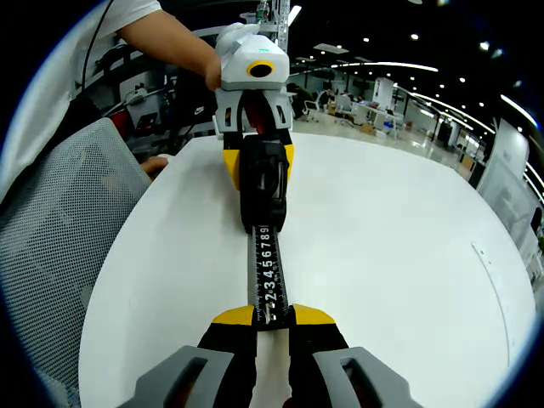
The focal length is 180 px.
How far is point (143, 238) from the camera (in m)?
0.178
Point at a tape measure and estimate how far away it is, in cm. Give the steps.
Position in the image: (267, 274)
Endpoints: (253, 279), (283, 275)
Apparent size = sqrt((283 - 253)**2 + (279 - 275)**2) = 30 px
Real size ~ 2.3 cm
Distance = focal length * real size / apparent size = 180 * 2.3 / 30 = 13.8 cm
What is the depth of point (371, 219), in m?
0.219
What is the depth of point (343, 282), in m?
0.150
